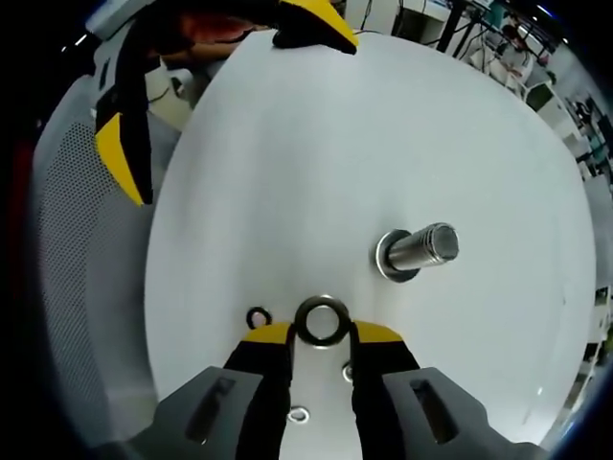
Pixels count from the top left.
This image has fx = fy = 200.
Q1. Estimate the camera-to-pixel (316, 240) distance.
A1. 144 millimetres

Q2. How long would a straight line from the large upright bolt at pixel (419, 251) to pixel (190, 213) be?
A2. 169 millimetres

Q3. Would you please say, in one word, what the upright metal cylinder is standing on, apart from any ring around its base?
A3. Table

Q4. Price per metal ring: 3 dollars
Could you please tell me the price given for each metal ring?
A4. The price given for each metal ring is 3 dollars.

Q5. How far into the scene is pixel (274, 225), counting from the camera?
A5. 146 millimetres

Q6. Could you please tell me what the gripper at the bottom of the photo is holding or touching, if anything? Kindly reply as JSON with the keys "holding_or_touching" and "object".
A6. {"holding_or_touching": true, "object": "metal ring"}

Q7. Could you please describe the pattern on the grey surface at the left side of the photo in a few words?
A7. Small dots in a regular grid

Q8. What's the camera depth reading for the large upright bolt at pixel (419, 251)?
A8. 85 millimetres

